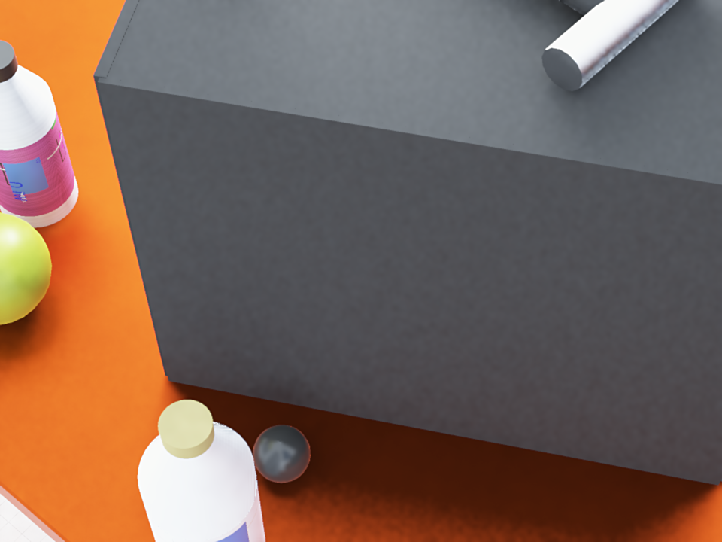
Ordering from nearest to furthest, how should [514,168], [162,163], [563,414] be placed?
1. [514,168]
2. [162,163]
3. [563,414]

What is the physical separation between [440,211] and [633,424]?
24.5cm

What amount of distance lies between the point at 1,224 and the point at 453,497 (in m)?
0.379

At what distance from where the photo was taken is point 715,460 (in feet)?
2.983

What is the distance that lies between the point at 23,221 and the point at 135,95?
307 millimetres

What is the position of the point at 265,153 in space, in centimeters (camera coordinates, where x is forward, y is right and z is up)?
(73.4, -5.3, 6.5)

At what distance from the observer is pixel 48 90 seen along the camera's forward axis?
0.987 m

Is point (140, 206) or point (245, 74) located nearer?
point (245, 74)

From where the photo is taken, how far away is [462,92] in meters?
0.710

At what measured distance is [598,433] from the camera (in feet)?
2.994

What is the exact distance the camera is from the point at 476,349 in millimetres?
856

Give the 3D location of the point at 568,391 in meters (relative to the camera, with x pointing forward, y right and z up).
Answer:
(0.875, 0.135, -0.078)

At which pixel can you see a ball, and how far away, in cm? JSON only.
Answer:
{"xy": [281, 453], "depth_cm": 90.8}

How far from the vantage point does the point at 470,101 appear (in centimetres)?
70.7

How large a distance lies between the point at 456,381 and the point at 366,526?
0.121 metres

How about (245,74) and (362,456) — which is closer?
(245,74)

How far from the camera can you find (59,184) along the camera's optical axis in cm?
103.6

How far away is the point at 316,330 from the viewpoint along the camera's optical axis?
87.9cm
